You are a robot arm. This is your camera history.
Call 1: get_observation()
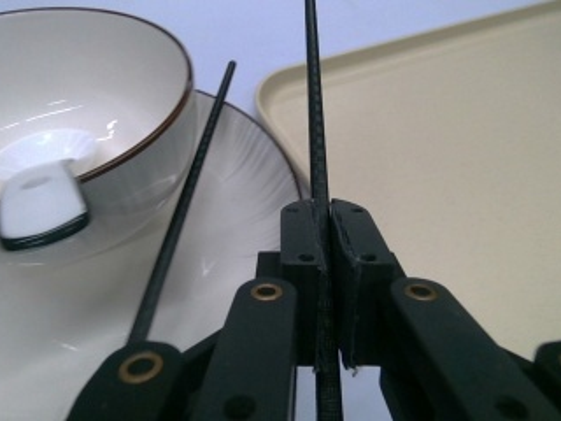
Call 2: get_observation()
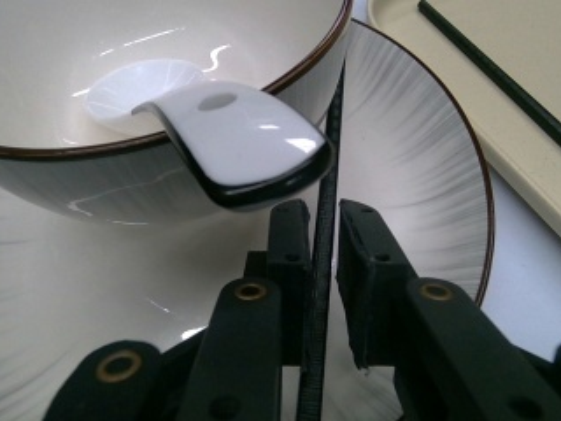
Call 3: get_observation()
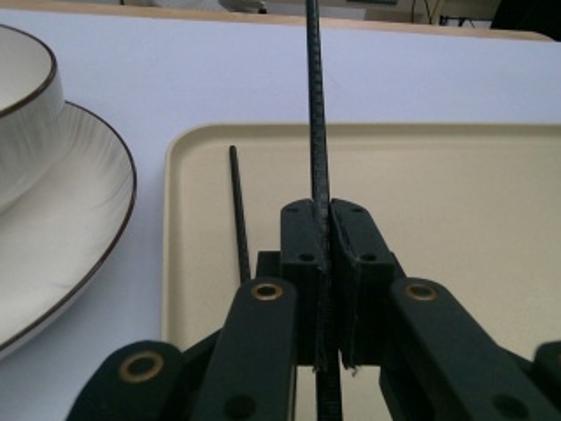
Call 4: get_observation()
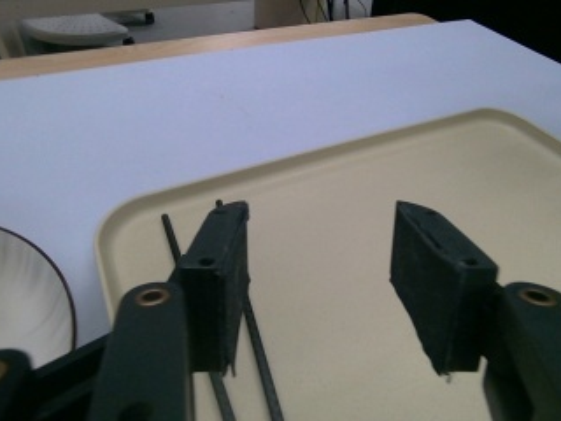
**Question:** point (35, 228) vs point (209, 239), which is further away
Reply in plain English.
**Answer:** In this photo, of point (35, 228) and point (209, 239), the more distant one is point (35, 228).

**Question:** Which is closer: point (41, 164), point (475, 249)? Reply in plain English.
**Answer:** Of point (41, 164) and point (475, 249), the lower depth value goes to point (475, 249).

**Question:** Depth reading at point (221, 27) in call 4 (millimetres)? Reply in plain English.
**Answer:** The estimated depth of point (221, 27) in call 4 from the camera is 1878 millimetres.

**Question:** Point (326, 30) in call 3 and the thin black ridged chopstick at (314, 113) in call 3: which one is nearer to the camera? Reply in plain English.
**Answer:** For point (326, 30) in call 3 versus the thin black ridged chopstick at (314, 113) in call 3, closer to the camera is the thin black ridged chopstick at (314, 113) in call 3.

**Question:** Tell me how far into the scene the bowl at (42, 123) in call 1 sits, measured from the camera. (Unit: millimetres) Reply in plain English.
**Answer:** The bowl at (42, 123) in call 1 is at a depth of 174 millimetres.

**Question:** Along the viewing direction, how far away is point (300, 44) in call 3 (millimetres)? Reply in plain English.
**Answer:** Point (300, 44) in call 3 appears at a camera distance of 388 millimetres.

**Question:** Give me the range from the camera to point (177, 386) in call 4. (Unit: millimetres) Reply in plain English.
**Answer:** The distance between the lens and point (177, 386) in call 4 is 50 millimetres.

